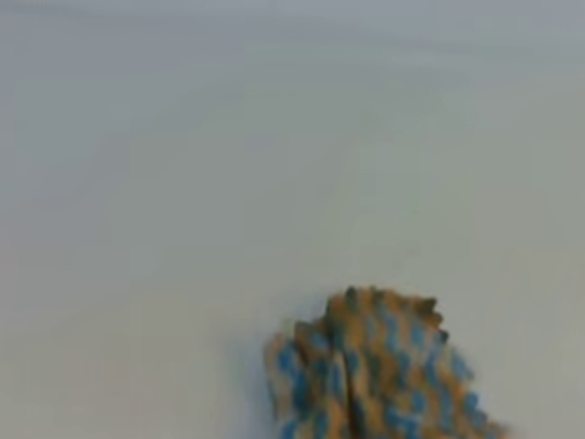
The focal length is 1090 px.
Operator: I want to know how far the surface at (346, 261) is from the camera. Report lengths in millimetres.
Robot: 551 mm
Operator: I want to know how far the surface at (285, 15) is from the camera. Report lengths in millimetres.
Robot: 703 mm
Operator: I want to know how far the surface at (350, 26) is from the camera. Report lengths in millimetres.
Robot: 695 mm
